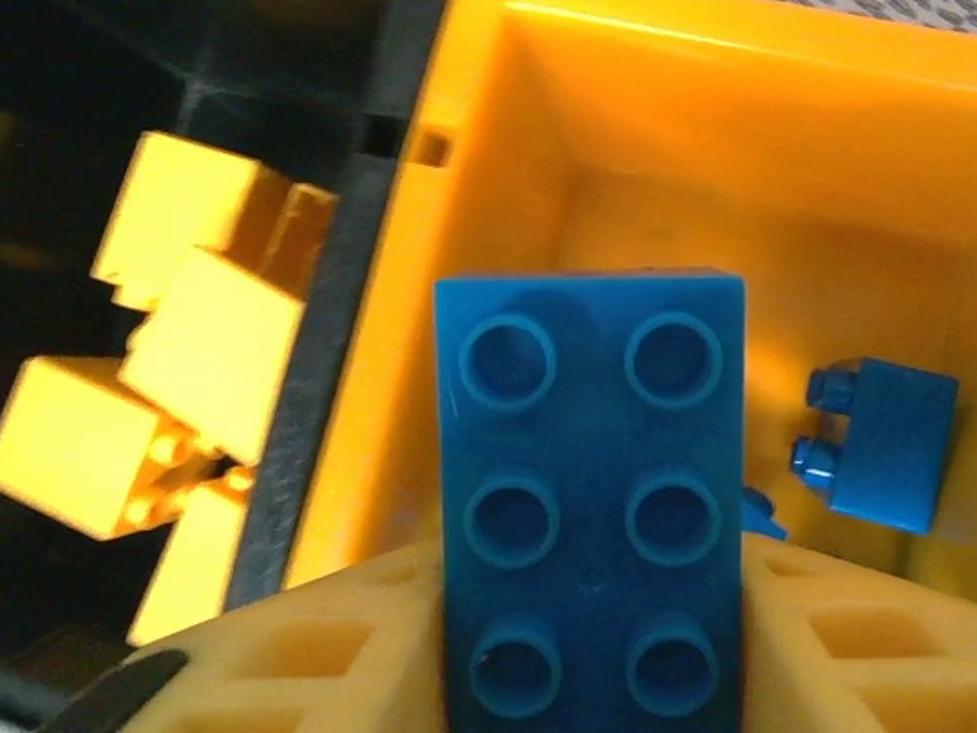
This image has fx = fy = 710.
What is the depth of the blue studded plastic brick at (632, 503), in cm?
7.1
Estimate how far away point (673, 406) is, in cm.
6.9
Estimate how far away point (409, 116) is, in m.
0.115
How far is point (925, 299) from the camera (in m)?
0.170
